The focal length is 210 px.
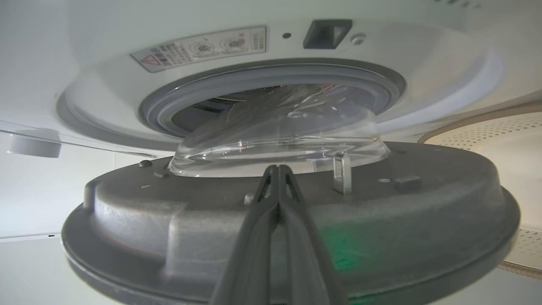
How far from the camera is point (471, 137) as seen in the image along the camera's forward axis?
0.326m

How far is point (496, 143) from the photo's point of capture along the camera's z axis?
1.030ft

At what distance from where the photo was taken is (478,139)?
12.74 inches
